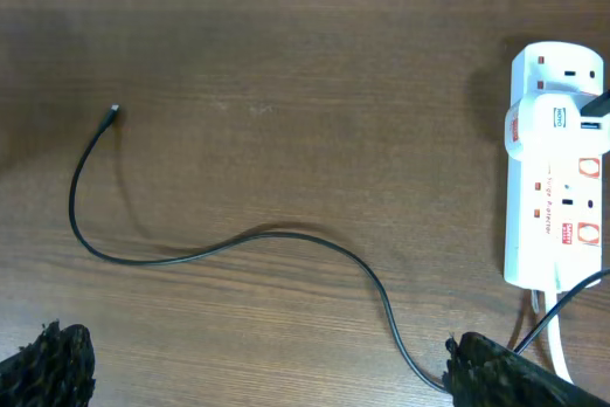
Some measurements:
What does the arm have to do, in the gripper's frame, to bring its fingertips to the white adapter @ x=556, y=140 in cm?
20.6 cm to the right; 0.2 cm up; 20.4 cm forward

